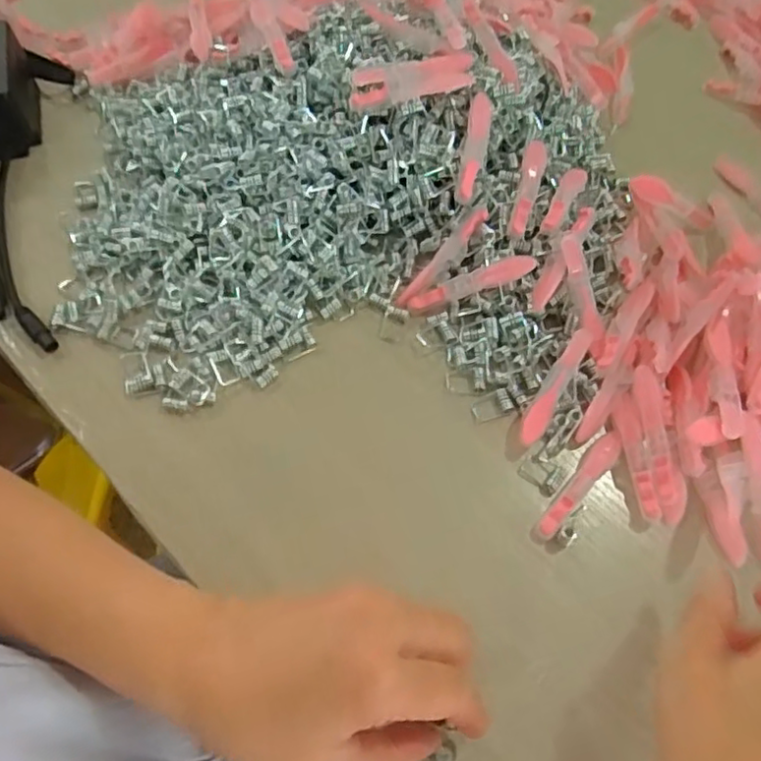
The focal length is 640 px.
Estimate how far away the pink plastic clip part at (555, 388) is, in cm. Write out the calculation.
Opposite edges: (584, 328), (522, 446)
Actual span ≈ 7.6 cm
Span in pixels = √((584 - 522)² + (446 - 328)²) = 133 px
Depth = focal length · actual span / span in pixels = 640 · 7.6 / 133 = 36.6 cm
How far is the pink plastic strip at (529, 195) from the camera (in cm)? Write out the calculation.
Opposite edges: (538, 140), (517, 239)
Actual span ≈ 6.5 cm
Span in pixels = √((538 - 517)² + (239 - 140)²) = 101 px
Depth = focal length · actual span / span in pixels = 640 · 6.5 / 101 = 41.2 cm
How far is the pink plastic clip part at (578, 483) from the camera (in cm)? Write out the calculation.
Opposite edges: (618, 436), (533, 535)
Actual span ≈ 7.1 cm
Span in pixels = √((618 - 533)² + (535 - 436)²) = 130 px
Depth = focal length · actual span / span in pixels = 640 · 7.1 / 130 = 35.0 cm
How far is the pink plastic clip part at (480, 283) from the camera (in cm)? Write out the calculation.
Opposite edges: (406, 304), (537, 260)
Actual span ≈ 8.4 cm
Span in pixels = √((537 - 406)² + (304 - 260)²) = 138 px
Depth = focal length · actual span / span in pixels = 640 · 8.4 / 138 = 39.0 cm
